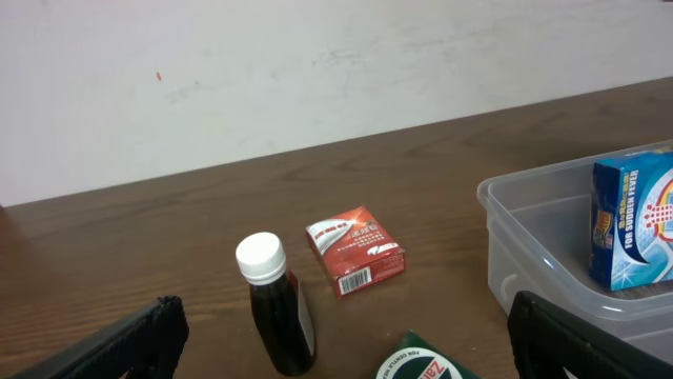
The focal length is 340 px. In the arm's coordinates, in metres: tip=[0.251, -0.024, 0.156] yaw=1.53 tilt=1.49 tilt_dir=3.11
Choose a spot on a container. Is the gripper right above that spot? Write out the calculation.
Container: at (527, 247)
Going straight down, the gripper lands: below the picture
Offset right in the picture ≈ 0.107 m
Offset up in the picture ≈ 0.097 m
Picture right, in the arm's axes = (cos(yaw), sin(yaw)) = (cos(1.53), sin(1.53)) = (0.041, 0.999)
Picture up, in the arm's axes = (-sin(yaw), cos(yaw)) = (-0.999, 0.041)
Move = offset right × picture right + offset up × picture up = 0.107 × (0.041, 0.999) + 0.097 × (-0.999, 0.041) = (-0.093, 0.111) m
New position = tip + move = (0.251, -0.024) + (-0.093, 0.111) = (0.158, 0.087) m
Length of the move = √((-0.093)² + 0.111²) = 0.145 m
Lined up (within 0.02 m)? 0.145 ≥ 0.02, so no
